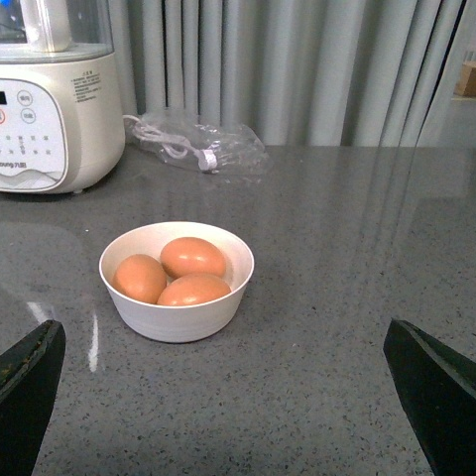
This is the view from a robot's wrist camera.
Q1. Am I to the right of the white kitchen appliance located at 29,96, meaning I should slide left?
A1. yep

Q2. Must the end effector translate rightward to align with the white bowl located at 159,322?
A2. nope

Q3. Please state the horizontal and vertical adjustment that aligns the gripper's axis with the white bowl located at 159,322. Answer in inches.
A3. left by 1.0 in, then down by 4.5 in

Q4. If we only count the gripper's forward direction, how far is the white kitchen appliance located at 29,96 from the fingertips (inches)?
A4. 14.8 in

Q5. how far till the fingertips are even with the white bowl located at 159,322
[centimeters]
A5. 13.3 cm

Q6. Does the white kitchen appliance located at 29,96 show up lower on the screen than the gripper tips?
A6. nope

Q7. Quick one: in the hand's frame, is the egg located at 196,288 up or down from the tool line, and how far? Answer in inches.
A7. down by 3.9 in

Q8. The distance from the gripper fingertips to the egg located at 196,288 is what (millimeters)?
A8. 180 mm

